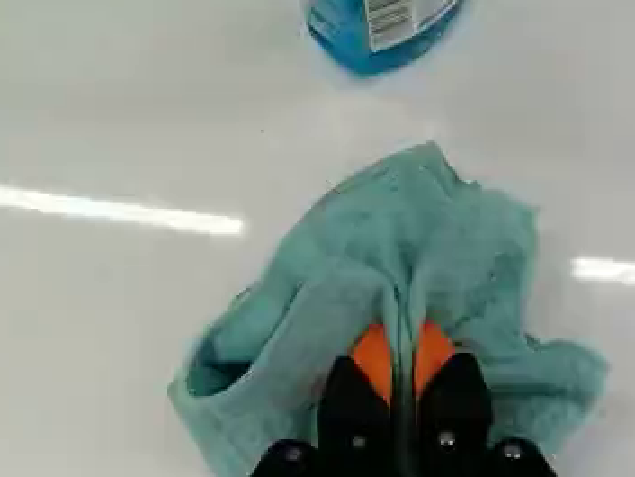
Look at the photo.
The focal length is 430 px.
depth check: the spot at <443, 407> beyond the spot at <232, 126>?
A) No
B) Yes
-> A
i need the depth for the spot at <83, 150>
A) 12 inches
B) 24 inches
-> A
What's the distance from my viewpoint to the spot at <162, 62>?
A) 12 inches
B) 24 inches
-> A
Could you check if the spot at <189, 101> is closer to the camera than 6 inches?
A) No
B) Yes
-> A
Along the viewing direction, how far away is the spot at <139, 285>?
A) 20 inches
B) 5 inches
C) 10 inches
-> C
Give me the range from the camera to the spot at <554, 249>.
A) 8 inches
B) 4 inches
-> A
